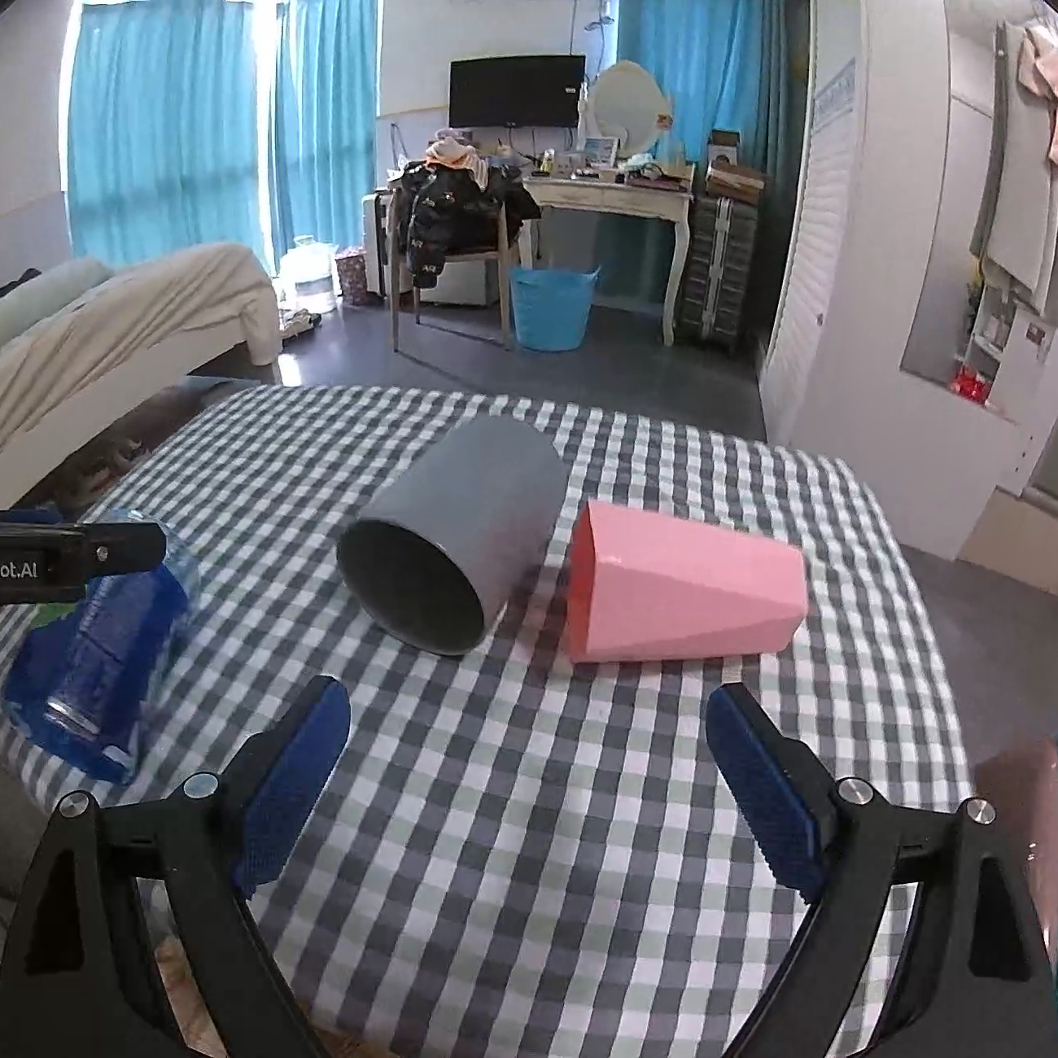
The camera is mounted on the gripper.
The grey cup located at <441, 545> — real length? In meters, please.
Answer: 0.115 m
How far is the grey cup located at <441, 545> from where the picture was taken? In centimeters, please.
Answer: 16.9 cm
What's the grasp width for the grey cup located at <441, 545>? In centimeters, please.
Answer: 6.3 cm
